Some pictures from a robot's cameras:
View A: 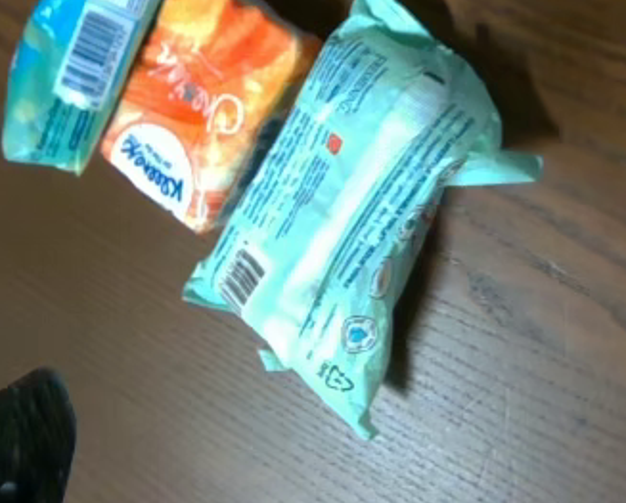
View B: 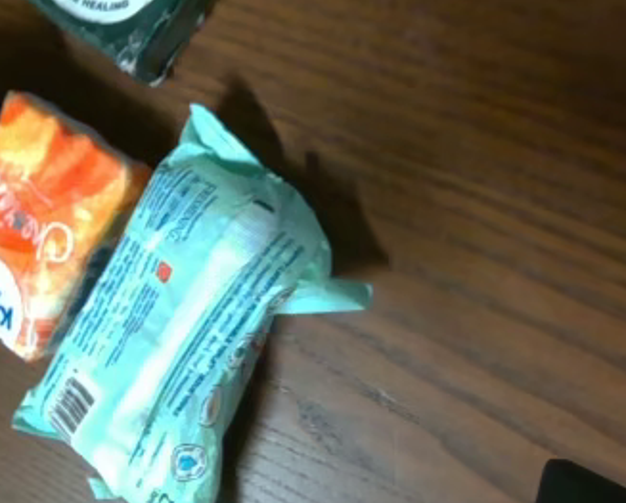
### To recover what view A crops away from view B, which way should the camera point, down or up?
up

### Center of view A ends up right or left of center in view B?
left

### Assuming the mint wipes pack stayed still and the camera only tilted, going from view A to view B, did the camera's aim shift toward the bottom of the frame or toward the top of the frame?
toward the top of the frame

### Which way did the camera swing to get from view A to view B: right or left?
right

